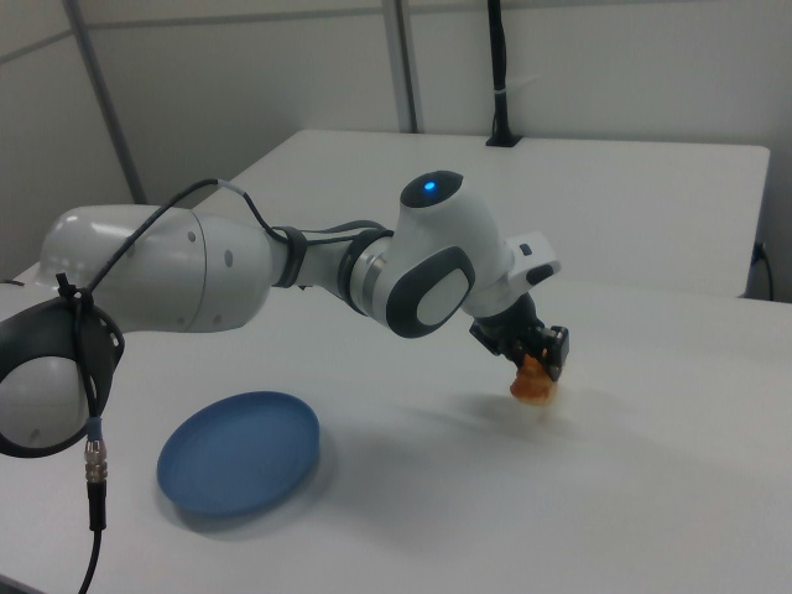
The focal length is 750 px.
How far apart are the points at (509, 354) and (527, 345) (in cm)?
5.9
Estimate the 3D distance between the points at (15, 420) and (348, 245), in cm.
41.7
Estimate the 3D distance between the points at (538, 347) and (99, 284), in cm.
56.9
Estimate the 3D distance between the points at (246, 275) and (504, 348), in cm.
44.0
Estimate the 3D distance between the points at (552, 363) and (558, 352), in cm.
4.7
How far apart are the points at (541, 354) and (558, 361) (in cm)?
2.4
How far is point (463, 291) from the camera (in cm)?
80.2
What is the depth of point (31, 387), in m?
0.51
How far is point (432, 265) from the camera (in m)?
0.78
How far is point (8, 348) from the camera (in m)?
0.51
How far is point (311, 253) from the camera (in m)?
0.82
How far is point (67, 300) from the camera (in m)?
0.55
